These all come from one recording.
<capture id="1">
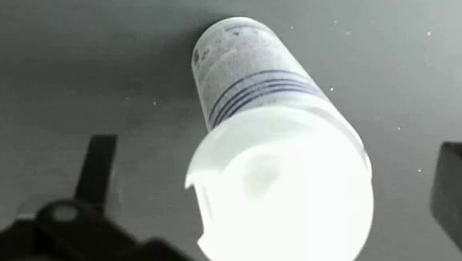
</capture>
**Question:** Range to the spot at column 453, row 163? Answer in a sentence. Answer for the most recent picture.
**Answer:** It's 16 cm away.

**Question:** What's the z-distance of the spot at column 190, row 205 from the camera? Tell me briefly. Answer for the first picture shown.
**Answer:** Looks like 43 cm.

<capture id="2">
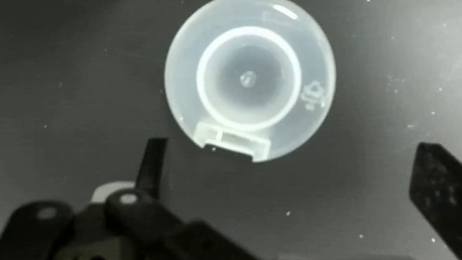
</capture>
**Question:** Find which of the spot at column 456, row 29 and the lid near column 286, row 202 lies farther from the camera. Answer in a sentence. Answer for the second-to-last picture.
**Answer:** My answer is the spot at column 456, row 29.

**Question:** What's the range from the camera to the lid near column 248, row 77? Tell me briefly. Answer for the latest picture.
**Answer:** About 21 cm.

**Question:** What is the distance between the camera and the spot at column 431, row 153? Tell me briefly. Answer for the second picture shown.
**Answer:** Looks like 15 cm.

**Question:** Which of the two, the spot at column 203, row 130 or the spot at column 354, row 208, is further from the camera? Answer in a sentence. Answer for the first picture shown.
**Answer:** The farther one is the spot at column 203, row 130.

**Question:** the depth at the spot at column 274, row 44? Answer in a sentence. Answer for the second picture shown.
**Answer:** The spot at column 274, row 44 sits about 21 cm away.

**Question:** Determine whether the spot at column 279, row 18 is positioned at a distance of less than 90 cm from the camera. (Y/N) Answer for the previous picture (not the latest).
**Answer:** Y.

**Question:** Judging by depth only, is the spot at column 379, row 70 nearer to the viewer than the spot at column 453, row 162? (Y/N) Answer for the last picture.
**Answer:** N.

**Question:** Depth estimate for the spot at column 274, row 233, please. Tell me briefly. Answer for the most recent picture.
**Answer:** 23 cm, roughly.

